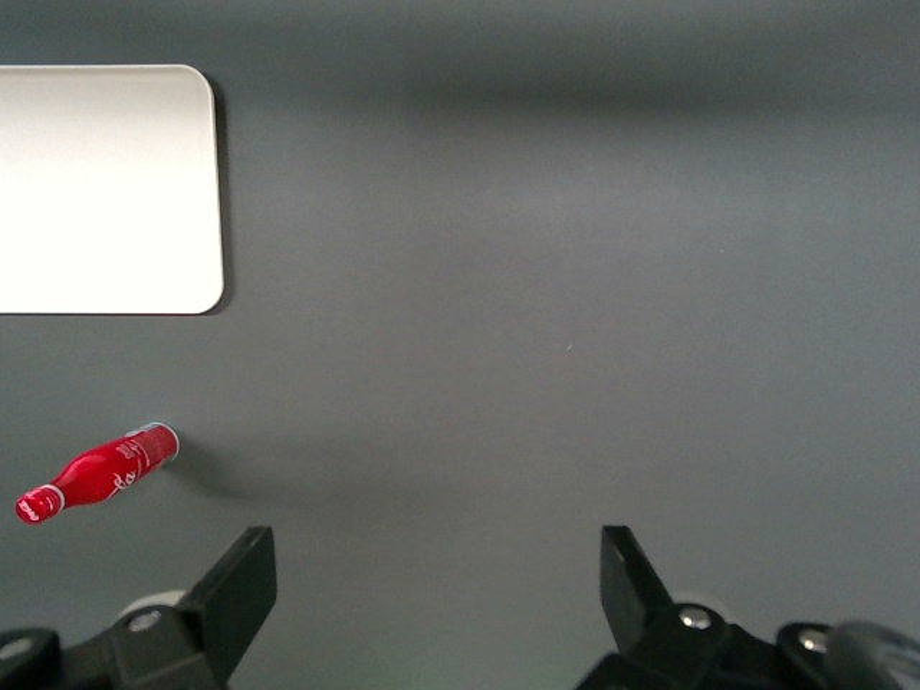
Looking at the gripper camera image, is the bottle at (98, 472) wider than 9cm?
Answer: no
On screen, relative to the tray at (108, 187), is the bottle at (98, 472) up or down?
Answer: down
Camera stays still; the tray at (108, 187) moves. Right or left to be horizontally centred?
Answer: right
